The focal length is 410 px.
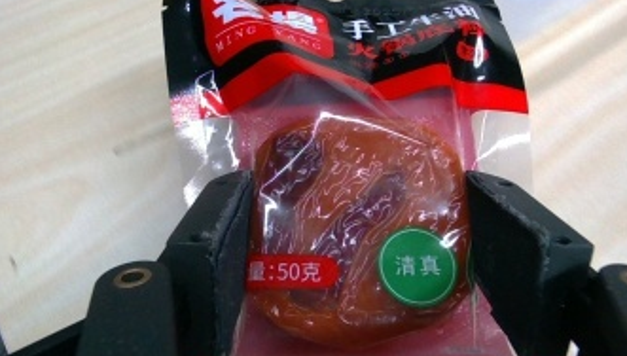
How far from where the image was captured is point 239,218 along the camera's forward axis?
82mm

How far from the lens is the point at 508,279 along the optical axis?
0.259 ft

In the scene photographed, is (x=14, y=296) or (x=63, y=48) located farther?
(x=63, y=48)

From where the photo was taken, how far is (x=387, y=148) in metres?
0.094

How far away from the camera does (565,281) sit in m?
0.069

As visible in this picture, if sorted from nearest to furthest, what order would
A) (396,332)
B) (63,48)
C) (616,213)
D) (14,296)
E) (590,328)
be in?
1. (590,328)
2. (396,332)
3. (14,296)
4. (616,213)
5. (63,48)

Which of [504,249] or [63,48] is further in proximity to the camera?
[63,48]

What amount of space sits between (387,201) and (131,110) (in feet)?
0.500

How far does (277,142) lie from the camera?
3.81 inches

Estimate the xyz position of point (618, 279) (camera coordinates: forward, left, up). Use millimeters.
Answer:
(63, -48, -16)

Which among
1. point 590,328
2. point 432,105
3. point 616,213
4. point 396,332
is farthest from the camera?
point 616,213

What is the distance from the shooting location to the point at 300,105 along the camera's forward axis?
0.100 metres

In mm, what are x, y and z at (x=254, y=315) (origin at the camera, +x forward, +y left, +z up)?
(91, 13, -30)

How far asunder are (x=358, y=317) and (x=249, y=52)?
0.221 ft

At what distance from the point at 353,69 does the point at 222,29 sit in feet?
0.118

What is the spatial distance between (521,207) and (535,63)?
17.2 cm

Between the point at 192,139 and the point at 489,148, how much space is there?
0.077 metres

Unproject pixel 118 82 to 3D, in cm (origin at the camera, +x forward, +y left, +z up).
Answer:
(20.4, 9.6, 4.7)

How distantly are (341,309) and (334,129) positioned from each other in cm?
4.0

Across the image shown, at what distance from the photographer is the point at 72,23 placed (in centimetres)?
21.7

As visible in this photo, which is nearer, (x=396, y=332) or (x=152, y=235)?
(x=396, y=332)

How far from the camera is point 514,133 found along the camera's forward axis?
110 mm

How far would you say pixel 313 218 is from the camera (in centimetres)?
9.2
